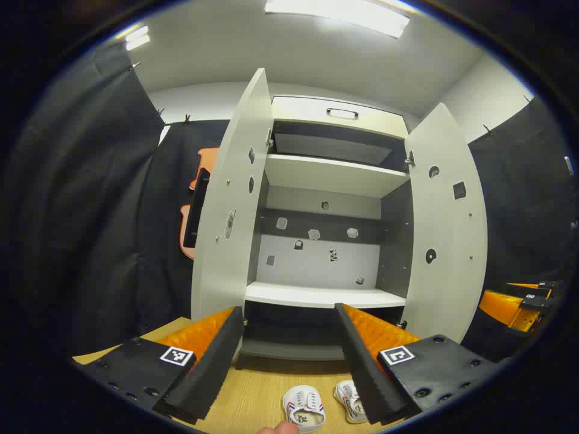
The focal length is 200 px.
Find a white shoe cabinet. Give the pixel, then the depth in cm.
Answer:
(325, 296), 52.7 cm

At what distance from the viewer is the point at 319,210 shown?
0.789 meters

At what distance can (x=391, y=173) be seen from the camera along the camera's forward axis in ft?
1.752

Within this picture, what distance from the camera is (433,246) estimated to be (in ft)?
1.170

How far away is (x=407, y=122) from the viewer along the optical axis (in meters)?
0.524

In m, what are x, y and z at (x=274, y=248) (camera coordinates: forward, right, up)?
(0.765, -0.060, -0.145)

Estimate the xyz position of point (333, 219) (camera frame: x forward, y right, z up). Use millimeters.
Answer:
(778, 182, -12)

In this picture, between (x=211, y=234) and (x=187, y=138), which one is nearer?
(x=211, y=234)

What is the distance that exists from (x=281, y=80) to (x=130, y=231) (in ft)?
8.218

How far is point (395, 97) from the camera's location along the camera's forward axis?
5.365ft

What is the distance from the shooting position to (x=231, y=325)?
0.123 m

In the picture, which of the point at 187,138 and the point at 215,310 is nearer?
the point at 215,310

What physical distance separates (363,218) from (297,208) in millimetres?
288

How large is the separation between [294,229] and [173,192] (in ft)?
2.416

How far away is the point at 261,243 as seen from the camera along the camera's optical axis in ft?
2.532

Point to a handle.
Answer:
[342,113]

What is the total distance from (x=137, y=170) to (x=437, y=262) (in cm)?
128.7

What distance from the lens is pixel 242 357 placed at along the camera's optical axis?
1.372 feet

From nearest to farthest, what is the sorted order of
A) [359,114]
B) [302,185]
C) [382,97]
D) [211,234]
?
[211,234] < [359,114] < [302,185] < [382,97]
